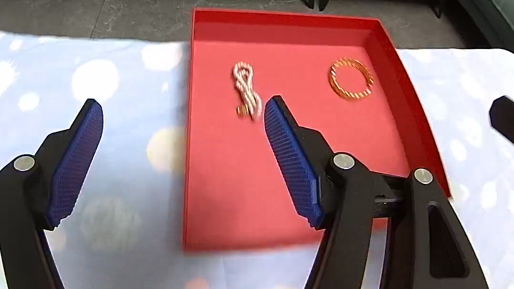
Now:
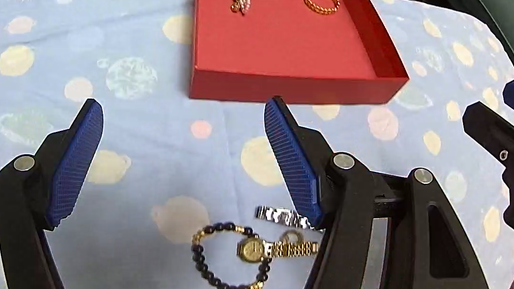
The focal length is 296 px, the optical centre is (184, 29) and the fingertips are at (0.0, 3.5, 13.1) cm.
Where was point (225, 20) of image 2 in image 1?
[229, 129]
